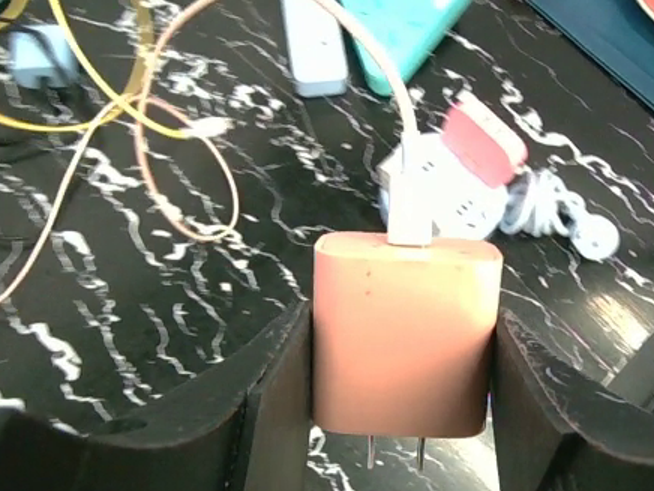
The pink charger at (483, 143): how wide? Answer in mm. Write numbers in words.
sixty-eight millimetres
In terms of depth, which comes first from the camera: the white power strip at (314, 35) or the pink charger at (483, 143)?
the pink charger
